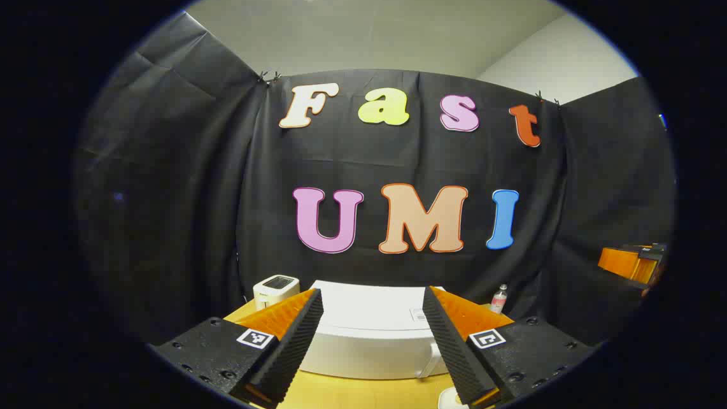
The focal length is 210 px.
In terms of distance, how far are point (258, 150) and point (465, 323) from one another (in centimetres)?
102.9

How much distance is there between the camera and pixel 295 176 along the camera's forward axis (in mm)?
842

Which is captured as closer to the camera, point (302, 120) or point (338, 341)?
point (338, 341)

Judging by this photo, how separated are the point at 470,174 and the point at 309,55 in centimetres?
146.3

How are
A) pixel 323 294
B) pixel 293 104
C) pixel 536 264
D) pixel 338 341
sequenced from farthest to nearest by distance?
pixel 293 104 > pixel 536 264 > pixel 323 294 > pixel 338 341

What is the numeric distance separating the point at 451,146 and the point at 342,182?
1.562 feet

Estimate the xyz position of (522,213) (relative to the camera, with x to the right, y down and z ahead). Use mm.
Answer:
(672, 51, 671)

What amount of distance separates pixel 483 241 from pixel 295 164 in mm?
877

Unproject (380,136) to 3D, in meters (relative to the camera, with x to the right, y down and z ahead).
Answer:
(0.068, -0.318, 0.797)

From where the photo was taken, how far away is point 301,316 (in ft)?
0.35

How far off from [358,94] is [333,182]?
0.50 metres

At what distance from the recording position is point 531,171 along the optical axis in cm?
65.6

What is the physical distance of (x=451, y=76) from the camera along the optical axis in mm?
754

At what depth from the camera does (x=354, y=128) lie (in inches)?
32.17

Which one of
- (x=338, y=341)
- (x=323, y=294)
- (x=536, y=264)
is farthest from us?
(x=536, y=264)

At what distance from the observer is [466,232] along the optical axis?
0.72 meters

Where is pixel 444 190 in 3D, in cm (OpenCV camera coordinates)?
(30.8, -6.1, 73.4)

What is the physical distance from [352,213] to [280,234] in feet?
1.13

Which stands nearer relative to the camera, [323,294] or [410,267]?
[323,294]

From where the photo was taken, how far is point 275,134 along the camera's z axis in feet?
2.87

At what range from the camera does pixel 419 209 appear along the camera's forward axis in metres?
0.75

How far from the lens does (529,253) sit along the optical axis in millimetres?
650

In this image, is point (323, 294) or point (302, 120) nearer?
point (323, 294)
